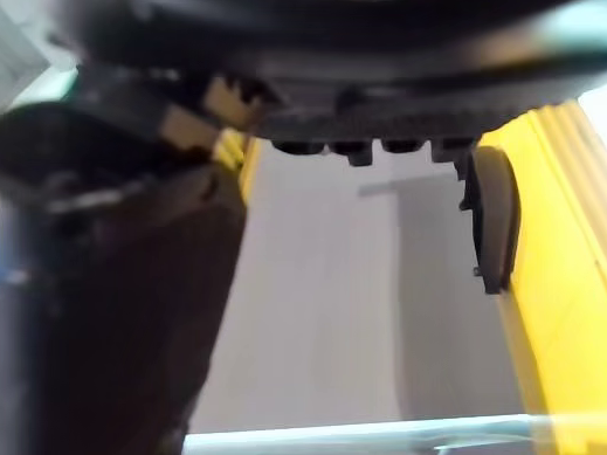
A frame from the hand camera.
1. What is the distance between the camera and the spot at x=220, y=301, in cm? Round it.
8 cm.
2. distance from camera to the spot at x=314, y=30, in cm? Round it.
5 cm.
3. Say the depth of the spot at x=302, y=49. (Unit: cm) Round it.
5 cm.
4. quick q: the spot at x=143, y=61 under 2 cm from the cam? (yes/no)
No.
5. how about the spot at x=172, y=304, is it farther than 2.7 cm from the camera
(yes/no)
Yes.
